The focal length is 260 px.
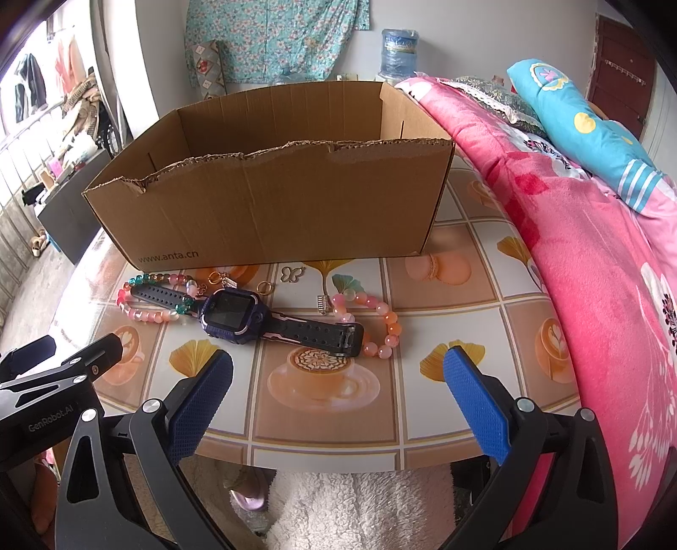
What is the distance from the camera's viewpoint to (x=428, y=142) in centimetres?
13.9

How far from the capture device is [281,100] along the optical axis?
0.285 m

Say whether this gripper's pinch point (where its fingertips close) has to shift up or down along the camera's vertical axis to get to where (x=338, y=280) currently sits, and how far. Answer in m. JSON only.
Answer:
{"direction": "up", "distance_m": 0.036}

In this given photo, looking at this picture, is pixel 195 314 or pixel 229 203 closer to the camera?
pixel 229 203

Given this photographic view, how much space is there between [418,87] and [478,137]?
0.340 metres

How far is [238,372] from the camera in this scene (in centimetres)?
17.0

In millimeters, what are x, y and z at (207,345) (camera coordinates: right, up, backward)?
(-101, -52, -183)

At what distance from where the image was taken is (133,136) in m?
1.185

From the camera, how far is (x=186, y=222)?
0.586ft

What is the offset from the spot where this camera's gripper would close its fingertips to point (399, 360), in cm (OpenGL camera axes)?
(4.4, -2.1, -4.5)

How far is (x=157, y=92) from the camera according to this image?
103.0 cm

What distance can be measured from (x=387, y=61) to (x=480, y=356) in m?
1.940

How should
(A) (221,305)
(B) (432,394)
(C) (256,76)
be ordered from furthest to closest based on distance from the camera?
(C) (256,76)
(A) (221,305)
(B) (432,394)

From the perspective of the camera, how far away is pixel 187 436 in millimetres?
62

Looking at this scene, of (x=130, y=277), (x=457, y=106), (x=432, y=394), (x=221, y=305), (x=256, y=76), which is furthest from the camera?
(x=256, y=76)

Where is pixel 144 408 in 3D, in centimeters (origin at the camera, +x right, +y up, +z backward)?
(-6.1, -4.1, -5.9)

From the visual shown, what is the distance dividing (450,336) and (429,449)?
8.6cm

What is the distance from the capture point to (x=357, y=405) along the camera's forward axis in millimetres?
156

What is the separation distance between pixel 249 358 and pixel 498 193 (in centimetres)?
35.8

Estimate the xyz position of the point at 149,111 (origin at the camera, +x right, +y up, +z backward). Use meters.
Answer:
(-1.190, 1.076, -1.071)

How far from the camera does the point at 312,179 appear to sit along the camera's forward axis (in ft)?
0.523

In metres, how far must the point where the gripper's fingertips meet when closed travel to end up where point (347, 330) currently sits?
0.052

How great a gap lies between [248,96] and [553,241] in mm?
420

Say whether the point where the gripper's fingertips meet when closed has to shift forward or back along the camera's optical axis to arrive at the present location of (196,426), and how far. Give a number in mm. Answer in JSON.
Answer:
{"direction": "back", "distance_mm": 60}

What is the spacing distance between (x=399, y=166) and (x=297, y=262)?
12.2 centimetres

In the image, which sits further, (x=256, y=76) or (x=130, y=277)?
(x=256, y=76)

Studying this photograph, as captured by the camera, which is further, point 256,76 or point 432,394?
point 256,76
